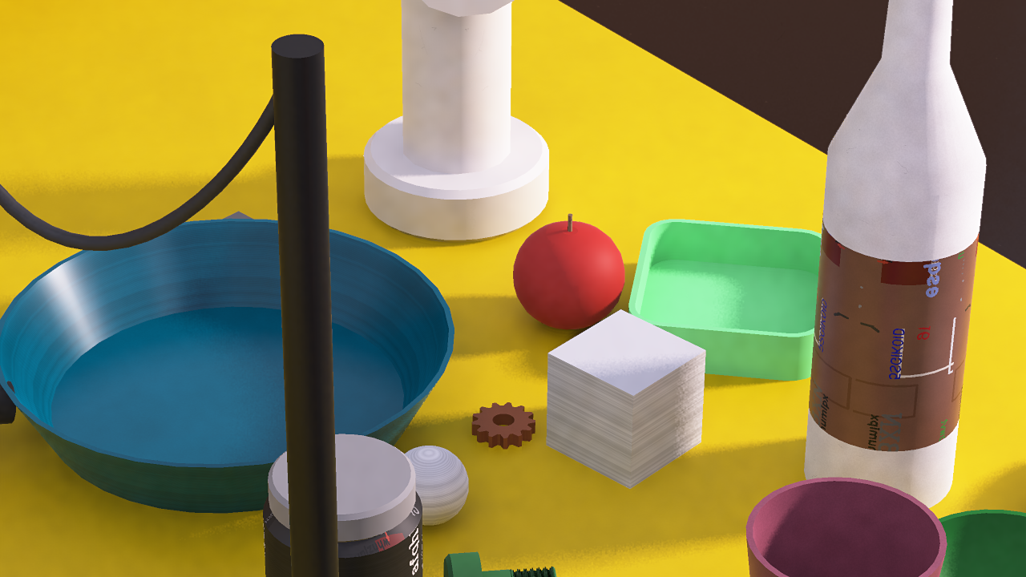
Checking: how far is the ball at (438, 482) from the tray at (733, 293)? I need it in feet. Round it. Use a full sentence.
The estimated distance from the tray at (733, 293) to the ball at (438, 482) is 1 foot.
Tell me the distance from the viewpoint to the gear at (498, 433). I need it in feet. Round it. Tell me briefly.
The gear at (498, 433) sits 5 feet from the camera.
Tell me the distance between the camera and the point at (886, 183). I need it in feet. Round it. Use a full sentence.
Seen from the camera, the point at (886, 183) lies at a depth of 5 feet.
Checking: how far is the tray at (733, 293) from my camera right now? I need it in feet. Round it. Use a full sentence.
The picture puts the tray at (733, 293) at a depth of 5 feet.
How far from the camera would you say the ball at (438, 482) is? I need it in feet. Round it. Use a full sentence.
The ball at (438, 482) appears at a camera distance of 5 feet.
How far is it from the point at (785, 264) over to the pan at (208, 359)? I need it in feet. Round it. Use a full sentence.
Taking depth into account, the point at (785, 264) and the pan at (208, 359) are 1 foot apart.
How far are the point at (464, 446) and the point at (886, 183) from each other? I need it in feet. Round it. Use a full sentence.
A straight line from the point at (464, 446) to the point at (886, 183) would be 1 foot long.
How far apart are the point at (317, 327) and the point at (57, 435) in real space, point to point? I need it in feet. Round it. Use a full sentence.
The distance separating the point at (317, 327) and the point at (57, 435) is roughly 1 foot.
